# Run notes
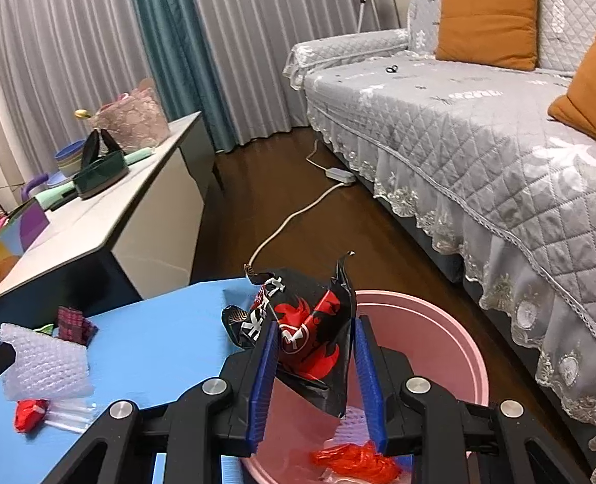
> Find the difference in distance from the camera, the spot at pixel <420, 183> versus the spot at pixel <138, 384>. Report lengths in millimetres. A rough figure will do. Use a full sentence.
Relative to the camera, the spot at pixel <420, 183> is deeper than the spot at pixel <138, 384> by 302 mm.
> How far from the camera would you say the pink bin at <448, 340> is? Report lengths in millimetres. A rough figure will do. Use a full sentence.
Along the camera's viewing axis, the pink bin at <448, 340> is 296 mm out.
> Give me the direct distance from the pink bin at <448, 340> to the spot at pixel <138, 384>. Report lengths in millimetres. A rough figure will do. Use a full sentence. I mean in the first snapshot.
Between the pink bin at <448, 340> and the spot at pixel <138, 384>, the distance is 336 mm.
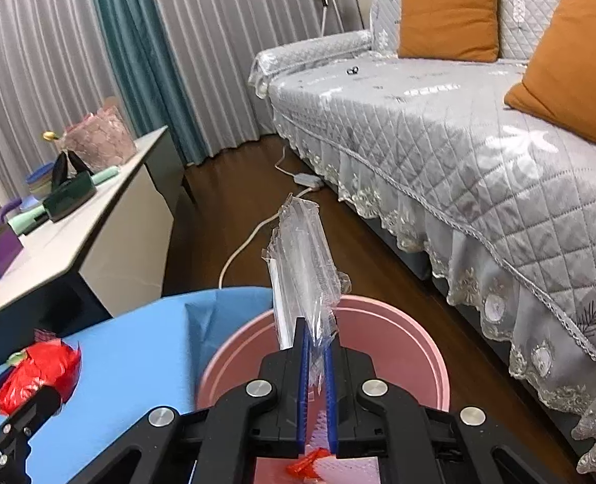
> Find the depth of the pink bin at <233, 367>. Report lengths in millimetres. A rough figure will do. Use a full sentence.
From the look of it, the pink bin at <233, 367> is 341 mm from the camera.
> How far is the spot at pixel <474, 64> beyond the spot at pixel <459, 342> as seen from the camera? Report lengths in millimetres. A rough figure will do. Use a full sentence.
From the viewpoint, the spot at pixel <474, 64> is farther than the spot at pixel <459, 342> by approximately 207 mm.
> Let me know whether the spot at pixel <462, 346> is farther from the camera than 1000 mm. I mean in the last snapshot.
No
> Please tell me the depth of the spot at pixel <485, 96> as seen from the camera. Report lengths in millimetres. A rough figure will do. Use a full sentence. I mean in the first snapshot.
Looking through the camera, the spot at pixel <485, 96> is about 463 mm away.
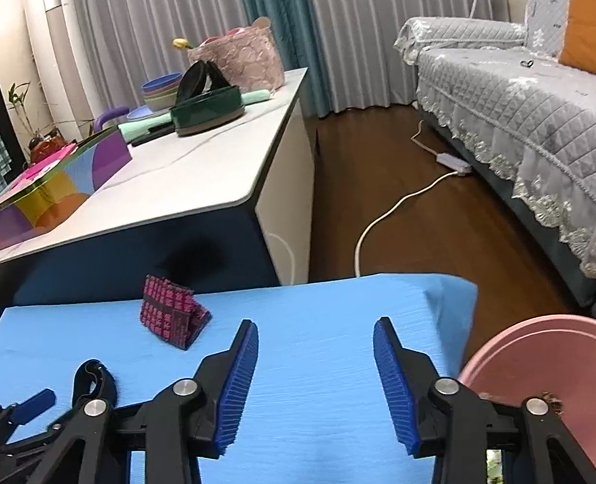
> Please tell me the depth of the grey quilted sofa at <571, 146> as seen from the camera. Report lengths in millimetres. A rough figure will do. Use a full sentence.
The grey quilted sofa at <571, 146> sits 390 mm from the camera.
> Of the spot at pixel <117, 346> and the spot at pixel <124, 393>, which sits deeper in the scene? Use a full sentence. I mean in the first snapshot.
Of the two, the spot at pixel <117, 346> and the spot at pixel <124, 393>, the farther is the spot at pixel <117, 346>.
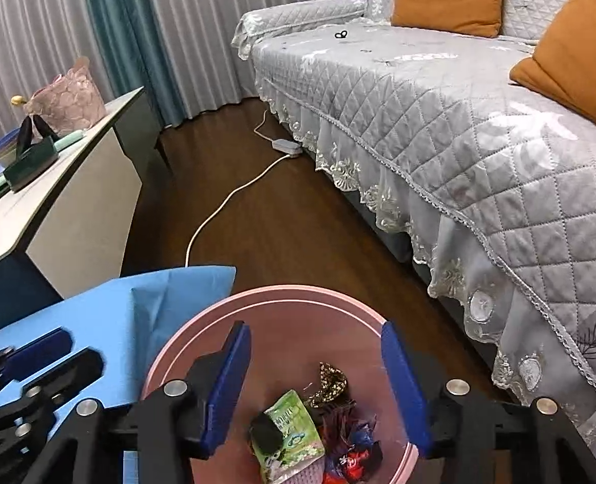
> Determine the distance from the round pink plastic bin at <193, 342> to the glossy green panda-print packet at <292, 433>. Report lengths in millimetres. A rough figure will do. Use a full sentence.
Going straight from the round pink plastic bin at <193, 342> to the glossy green panda-print packet at <292, 433> covers 177 mm.
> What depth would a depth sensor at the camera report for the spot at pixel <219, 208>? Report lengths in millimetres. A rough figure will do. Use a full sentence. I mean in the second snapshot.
The camera depth at the spot at pixel <219, 208> is 1377 mm.
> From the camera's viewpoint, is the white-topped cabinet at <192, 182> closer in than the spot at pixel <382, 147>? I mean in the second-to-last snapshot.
Yes
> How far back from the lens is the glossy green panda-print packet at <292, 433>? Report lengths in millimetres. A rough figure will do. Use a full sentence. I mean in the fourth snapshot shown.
The distance from the camera to the glossy green panda-print packet at <292, 433> is 348 mm.
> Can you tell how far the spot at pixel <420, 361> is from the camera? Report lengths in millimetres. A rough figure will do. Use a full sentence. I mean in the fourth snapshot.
The spot at pixel <420, 361> lies at roughly 87 mm from the camera.
